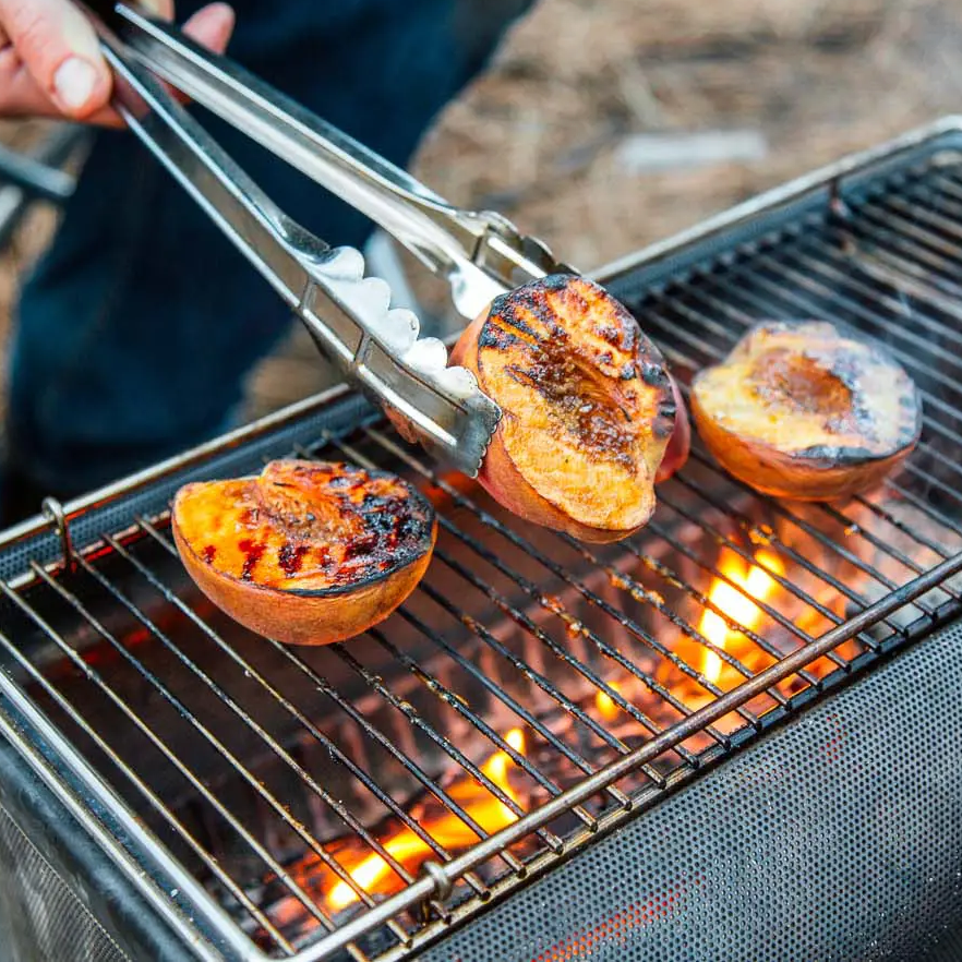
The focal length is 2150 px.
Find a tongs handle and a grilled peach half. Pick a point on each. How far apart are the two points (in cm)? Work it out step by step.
Tongs handle: at (314, 276), depth ≈ 58.3 cm
Grilled peach half: at (572, 406), depth ≈ 60.3 cm
Offset across the image ≈ 7.9 cm
Depth offset = 60.3 - 58.3 = 2.0 cm
Straight-line distance = sqrt(offset across the image^2 + depth offset^2) = sqrt(7.9^2 + 2.0^2) = 8.1 cm
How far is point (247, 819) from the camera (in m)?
0.628
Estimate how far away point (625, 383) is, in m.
0.598
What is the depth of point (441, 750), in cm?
64.3
